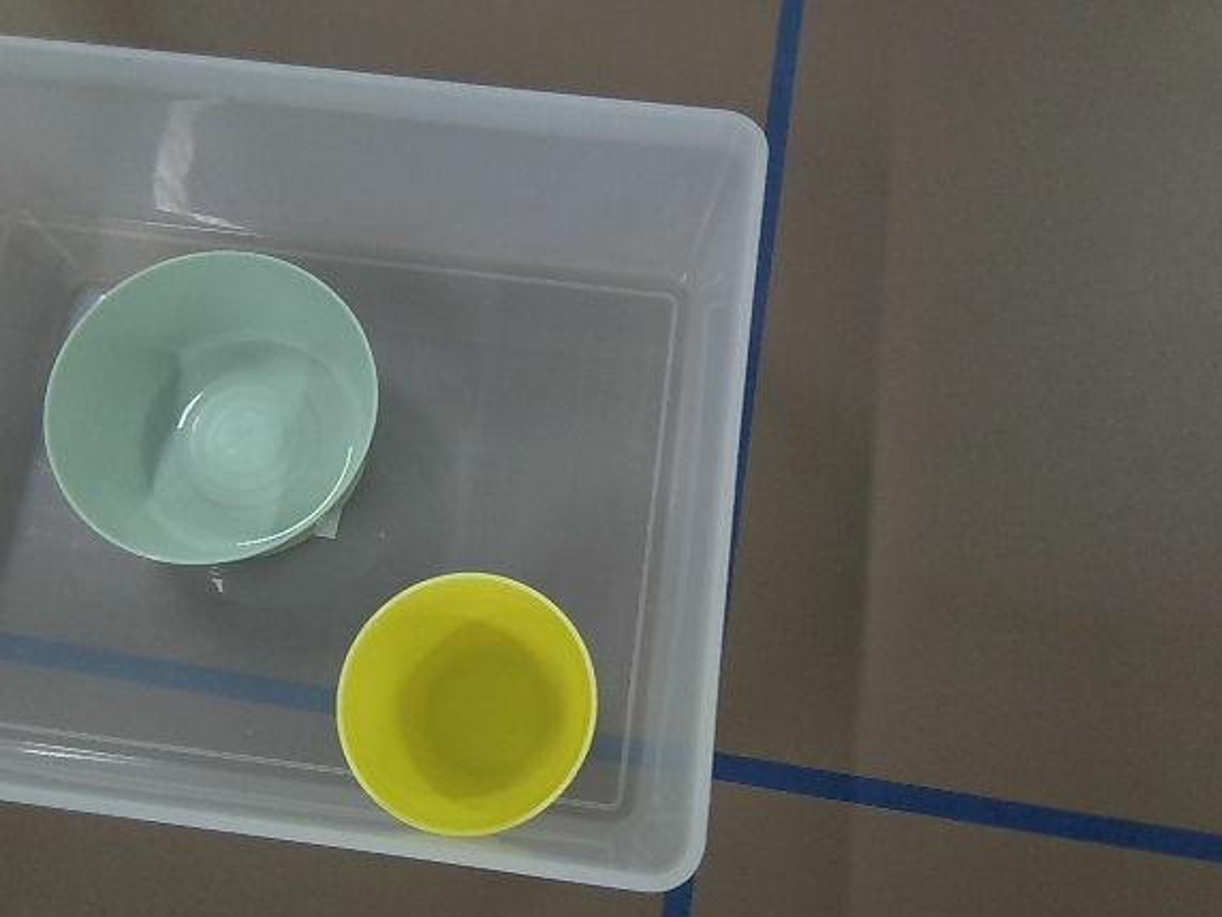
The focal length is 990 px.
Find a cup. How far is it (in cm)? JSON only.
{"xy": [468, 706], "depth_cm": 37.0}
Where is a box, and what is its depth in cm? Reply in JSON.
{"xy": [396, 125], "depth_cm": 34.4}
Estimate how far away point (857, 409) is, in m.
0.402
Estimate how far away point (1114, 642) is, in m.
0.378
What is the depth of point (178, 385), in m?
0.403
